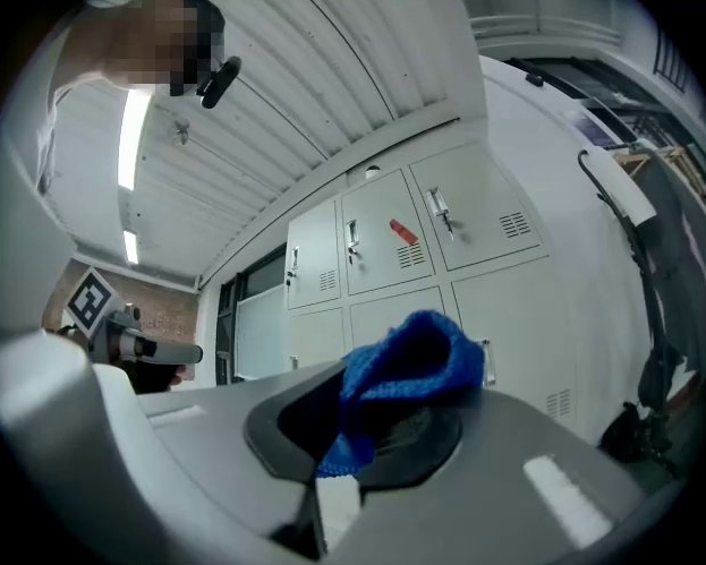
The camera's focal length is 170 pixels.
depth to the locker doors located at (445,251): 399 millimetres
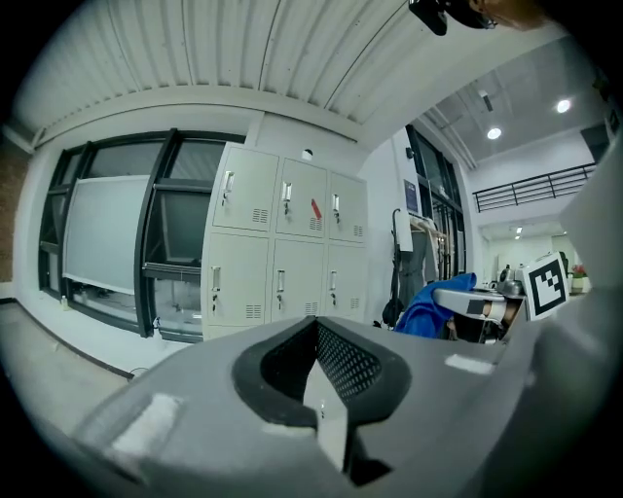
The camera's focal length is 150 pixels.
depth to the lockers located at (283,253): 687 millimetres
